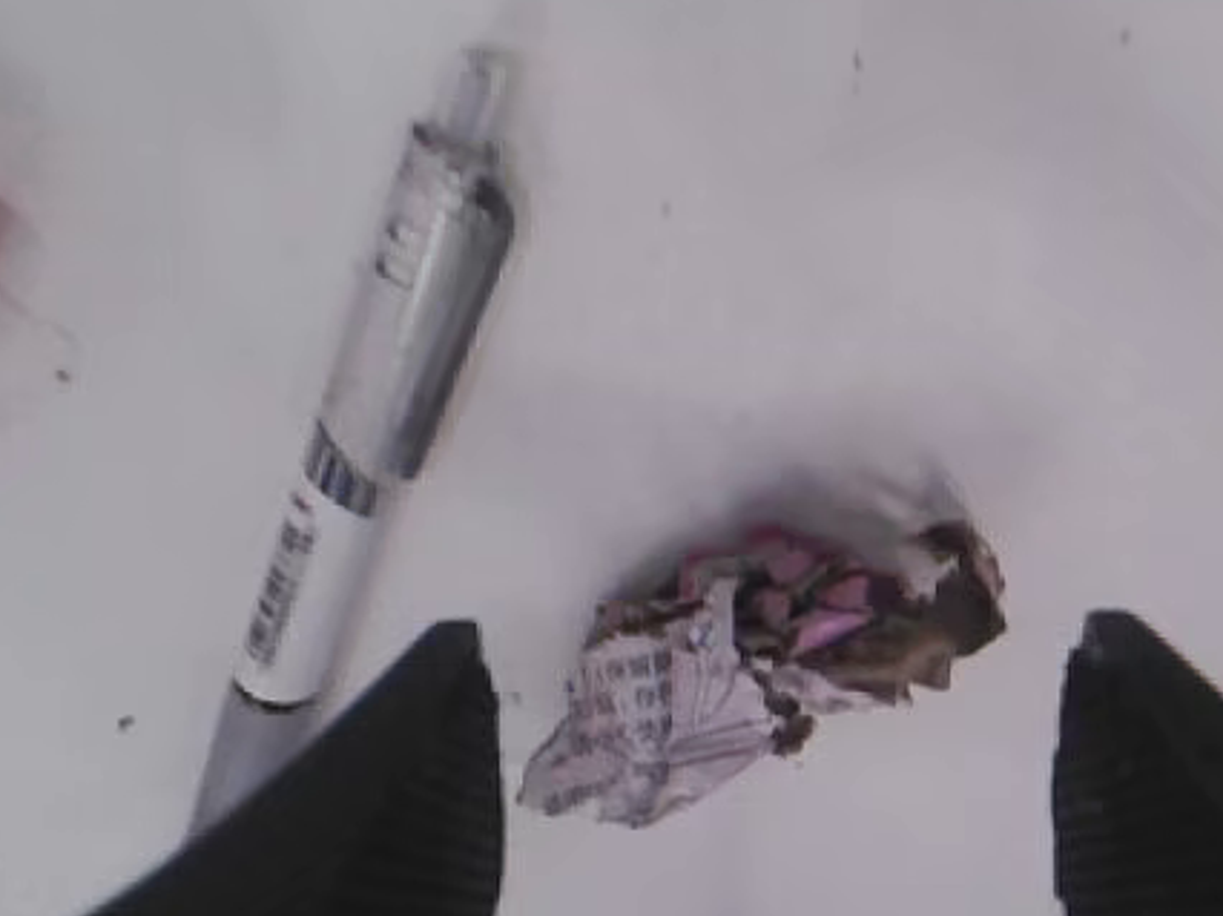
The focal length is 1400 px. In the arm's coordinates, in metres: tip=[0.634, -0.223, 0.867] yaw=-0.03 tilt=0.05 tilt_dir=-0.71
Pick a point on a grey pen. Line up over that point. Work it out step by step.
Grey pen: at (446, 231)
Where the gripper would land: (740, 305)
Offset right in the image ≈ -0.036 m
Offset up in the image ≈ 0.014 m
Image right, in the arm's axes = (cos(yaw), sin(yaw)) = (cos(-0.03), sin(-0.03)) = (1.000, -0.030)
Image up, in the arm's axes = (-sin(yaw), cos(yaw)) = (0.030, 1.000)
Move = offset right × image right + offset up × image up = -0.036 × (1.000, -0.030) + 0.014 × (0.030, 1.000) = (-0.036, 0.015) m
Target = tip + move = (0.634, -0.223) + (-0.036, 0.015) = (0.598, -0.208) m
Distance to move = √((-0.036)² + 0.015²) = 0.039 m
Lined up before moving (within 0.02 m)? 0.039 ≥ 0.02, so no
